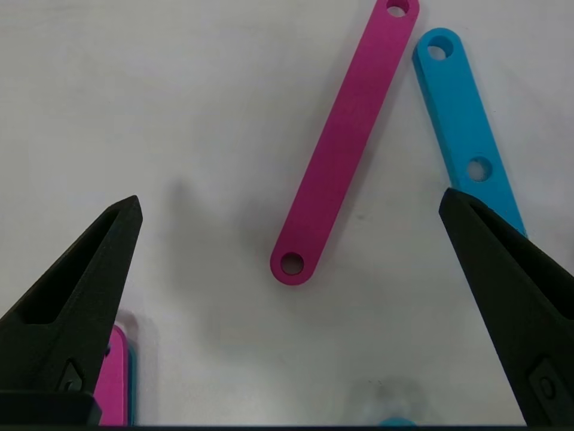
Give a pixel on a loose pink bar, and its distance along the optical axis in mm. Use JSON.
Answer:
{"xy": [344, 140], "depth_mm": 153}

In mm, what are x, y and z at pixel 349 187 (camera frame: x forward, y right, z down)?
(160, 25, -11)

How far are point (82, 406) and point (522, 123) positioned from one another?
177 millimetres

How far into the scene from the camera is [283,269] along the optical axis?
153 millimetres

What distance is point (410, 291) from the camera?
0.512 ft

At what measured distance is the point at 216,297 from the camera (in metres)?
0.155

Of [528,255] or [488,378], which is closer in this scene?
[528,255]

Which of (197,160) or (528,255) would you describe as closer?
(528,255)

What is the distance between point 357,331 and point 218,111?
106mm

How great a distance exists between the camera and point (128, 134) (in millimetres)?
162

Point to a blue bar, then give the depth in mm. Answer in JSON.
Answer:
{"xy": [464, 129], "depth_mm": 155}

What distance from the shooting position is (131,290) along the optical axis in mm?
155

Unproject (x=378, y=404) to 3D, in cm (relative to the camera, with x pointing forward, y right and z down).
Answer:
(15.1, 3.5, 7.3)

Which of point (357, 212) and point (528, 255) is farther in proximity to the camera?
point (357, 212)

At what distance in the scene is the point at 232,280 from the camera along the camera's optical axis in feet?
0.512

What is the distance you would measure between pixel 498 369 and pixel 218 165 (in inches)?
5.35

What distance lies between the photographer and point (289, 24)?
0.548 ft

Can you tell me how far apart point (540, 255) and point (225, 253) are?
4.14 inches

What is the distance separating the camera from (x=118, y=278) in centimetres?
10.5
